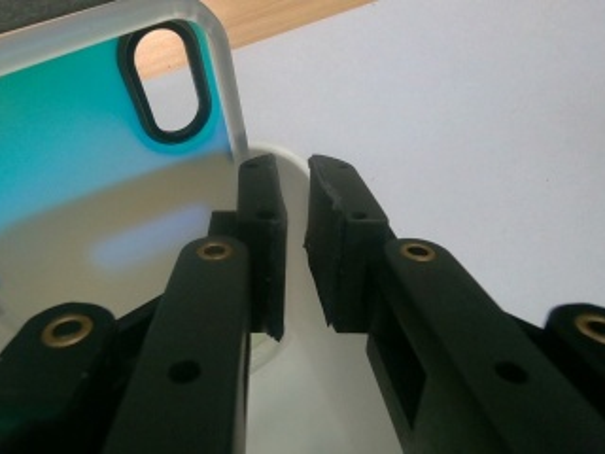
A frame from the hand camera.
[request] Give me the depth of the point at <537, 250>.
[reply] 9.1 inches
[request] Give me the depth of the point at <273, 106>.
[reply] 9.6 inches
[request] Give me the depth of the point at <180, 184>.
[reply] 4.5 inches
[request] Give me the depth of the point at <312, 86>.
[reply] 10.1 inches
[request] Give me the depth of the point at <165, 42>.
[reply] 10.1 inches
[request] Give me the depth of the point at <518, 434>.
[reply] 1.9 inches
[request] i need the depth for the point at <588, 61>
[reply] 11.9 inches
